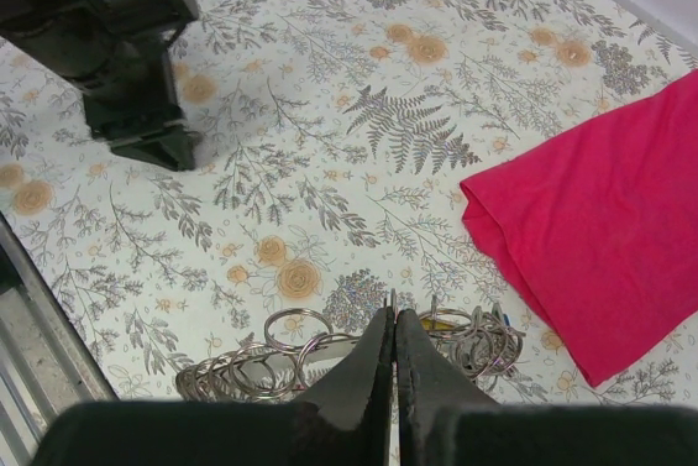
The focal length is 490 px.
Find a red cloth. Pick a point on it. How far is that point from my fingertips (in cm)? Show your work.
Where the fingertips would meet: at (397, 317), depth ≈ 14.9 cm
Red cloth: at (649, 213), depth ≈ 46.3 cm
Forward = object depth - fingertip depth = 46.3 - 14.9 = 31.4 cm
Right of the fingertips ≈ 24.1 cm
Down from the fingertips ≈ -6.0 cm
Total distance = √(forward² + right² + down²) = √(31.4² + 24.1² + (-6.0)²) = 40.0 cm
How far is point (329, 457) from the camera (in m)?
0.04
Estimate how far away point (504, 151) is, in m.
0.51
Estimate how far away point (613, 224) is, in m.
0.46
